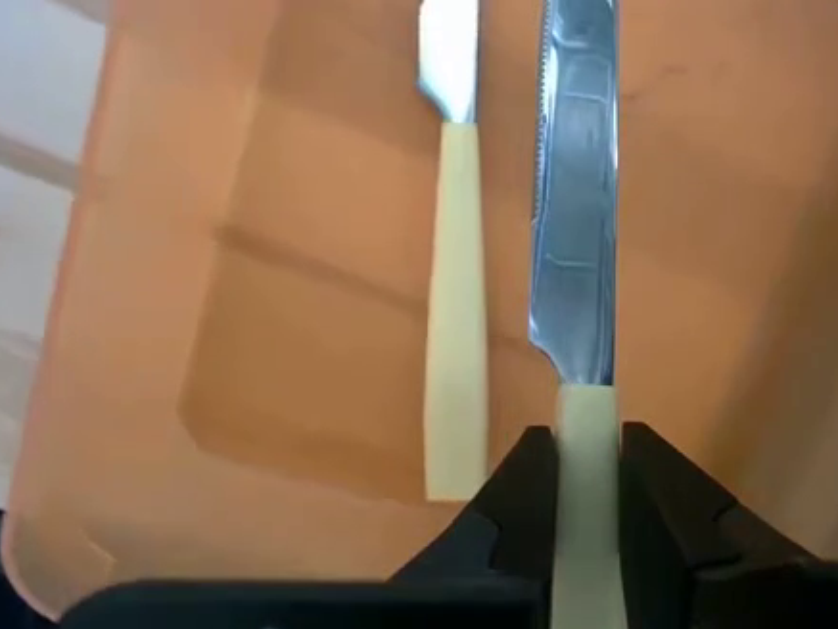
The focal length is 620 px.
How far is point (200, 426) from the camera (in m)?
0.189
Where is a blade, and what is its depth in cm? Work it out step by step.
Location: (578, 77)
Edges: (536, 190), (616, 192)
Apparent span = sqrt((616 - 536)^2 + (192 - 190)^2) = 80 px
Physical span: about 1.4 cm
Depth = focal length * physical span / apparent span = 620 * 1.4 / 80 = 10.8 cm
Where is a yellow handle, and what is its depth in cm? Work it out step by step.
Location: (455, 372)
Edges: (456, 123), (456, 499)
Apparent span = 499 - 123 = 376 px
Physical span: about 11.3 cm
Depth = focal length * physical span / apparent span = 620 * 11.3 / 376 = 18.6 cm
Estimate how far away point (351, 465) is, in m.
0.201
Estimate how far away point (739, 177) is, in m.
0.201
